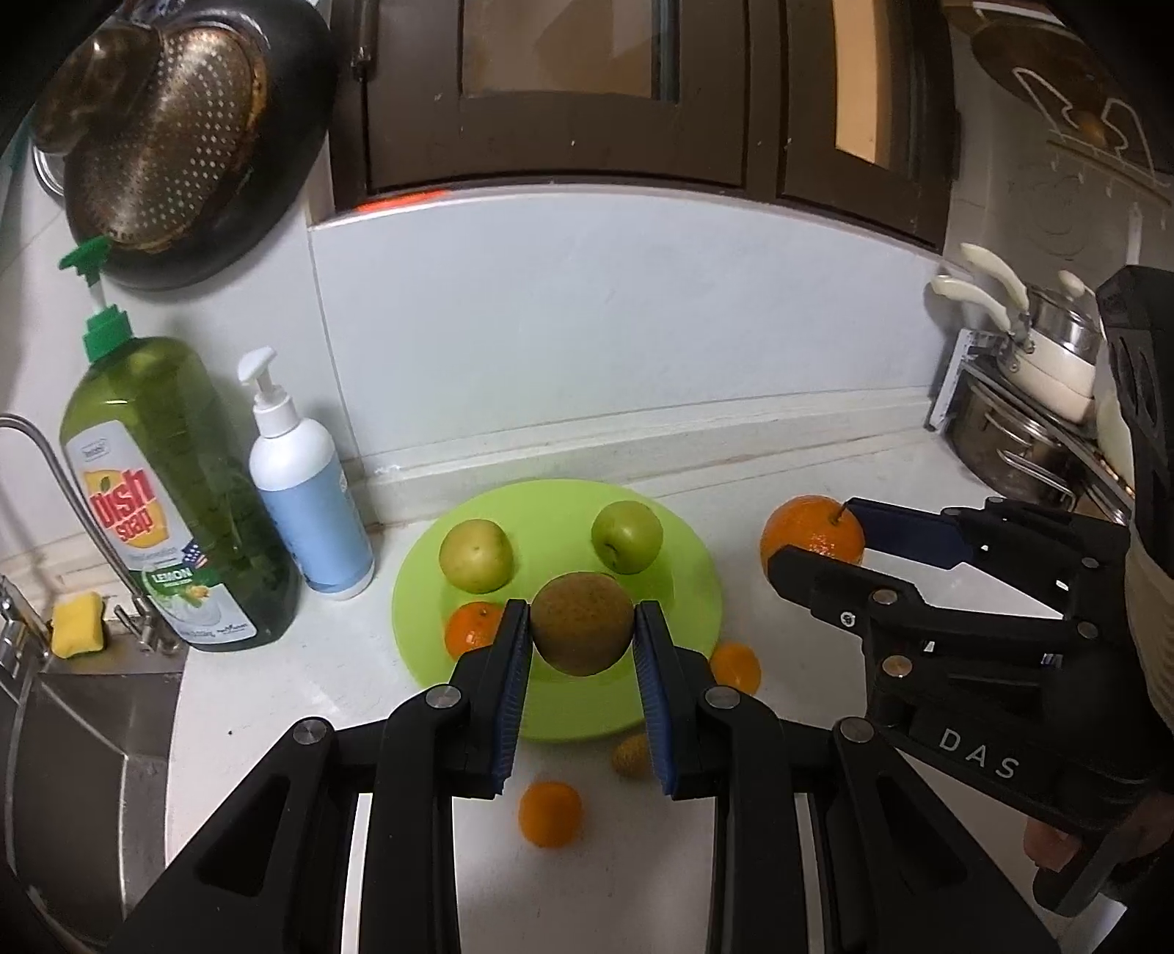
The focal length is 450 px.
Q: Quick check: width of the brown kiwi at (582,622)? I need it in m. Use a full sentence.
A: The span of the brown kiwi at (582,622) from edge to edge is 0.025 m.
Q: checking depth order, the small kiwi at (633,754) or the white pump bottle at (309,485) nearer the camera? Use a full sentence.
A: Measured from the camera, the closer of the small kiwi at (633,754) and the white pump bottle at (309,485) is the small kiwi.
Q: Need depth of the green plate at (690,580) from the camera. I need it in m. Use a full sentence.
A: In this image, the depth of the green plate at (690,580) is roughly 0.300 m.
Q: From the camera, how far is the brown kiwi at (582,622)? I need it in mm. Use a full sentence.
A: Looking through the camera, the brown kiwi at (582,622) is about 107 mm away.
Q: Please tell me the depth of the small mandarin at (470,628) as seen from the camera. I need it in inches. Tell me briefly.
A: The depth of the small mandarin at (470,628) is 9.5 in.
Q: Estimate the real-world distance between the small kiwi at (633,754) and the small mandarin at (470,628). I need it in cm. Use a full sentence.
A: The Euclidean distance from the small kiwi at (633,754) to the small mandarin at (470,628) measures 11.2 cm.
